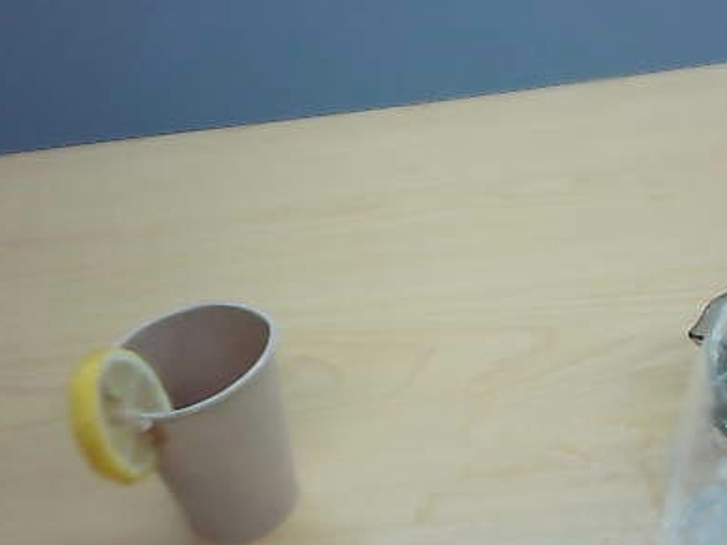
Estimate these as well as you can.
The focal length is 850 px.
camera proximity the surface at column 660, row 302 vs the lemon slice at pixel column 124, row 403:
the lemon slice at pixel column 124, row 403
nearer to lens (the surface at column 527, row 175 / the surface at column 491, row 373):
the surface at column 491, row 373
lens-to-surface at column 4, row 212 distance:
0.761 m
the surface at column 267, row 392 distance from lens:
0.367 m
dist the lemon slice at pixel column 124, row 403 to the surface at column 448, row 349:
0.207 m
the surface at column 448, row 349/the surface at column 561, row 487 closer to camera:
the surface at column 561, row 487
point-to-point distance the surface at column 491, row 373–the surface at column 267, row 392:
0.150 m
